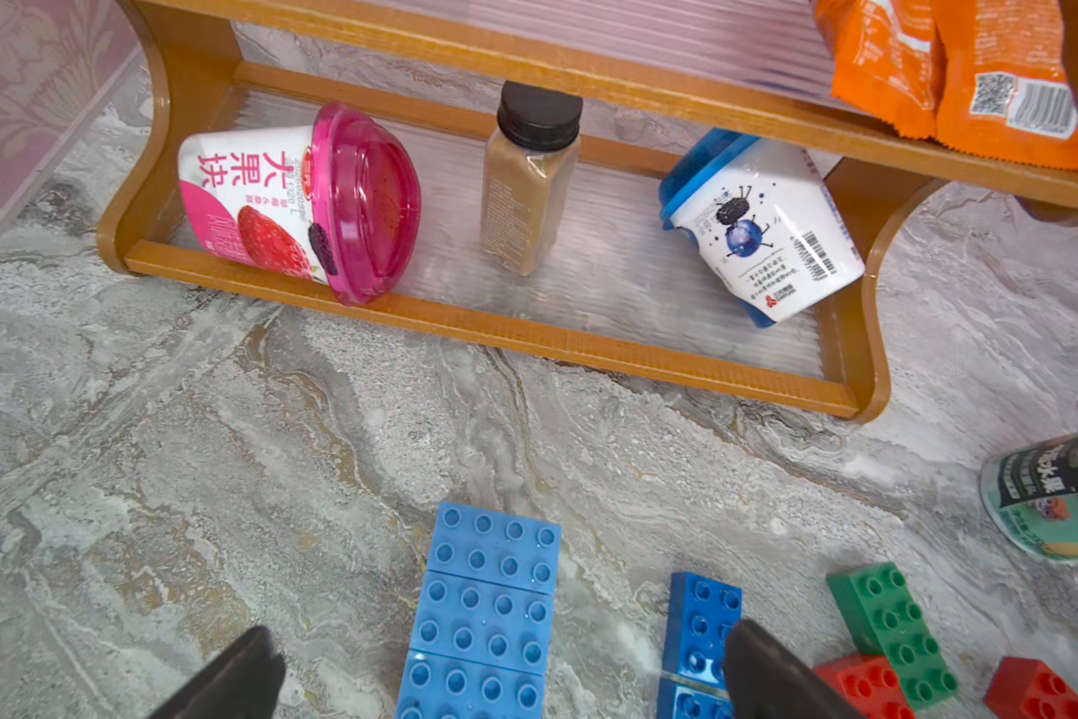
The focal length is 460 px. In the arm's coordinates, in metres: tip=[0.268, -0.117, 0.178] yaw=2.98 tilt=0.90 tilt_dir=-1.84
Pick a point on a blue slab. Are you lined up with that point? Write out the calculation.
Blue slab: at (484, 633)
Going straight down, the gripper lands at: (466, 623)
Offset right in the image ≈ 0.008 m
Offset up in the image ≈ -0.005 m
Image right, in the arm's axes = (cos(yaw), sin(yaw)) = (cos(2.98), sin(2.98)) = (-0.987, 0.161)
Image up, in the arm's axes = (-sin(yaw), cos(yaw)) = (-0.161, -0.987)
Move = offset right · image right + offset up · image up = 0.008 · (-0.987, 0.161) + (-0.005) · (-0.161, -0.987) = (-0.007, 0.006) m
Target = tip + move = (0.268, -0.117) + (-0.007, 0.006) = (0.261, -0.111) m
Length of the move = √((-0.007)² + 0.006²) = 0.009 m
Lined up (within 0.02 m)? 0.009 < 0.02, so yes
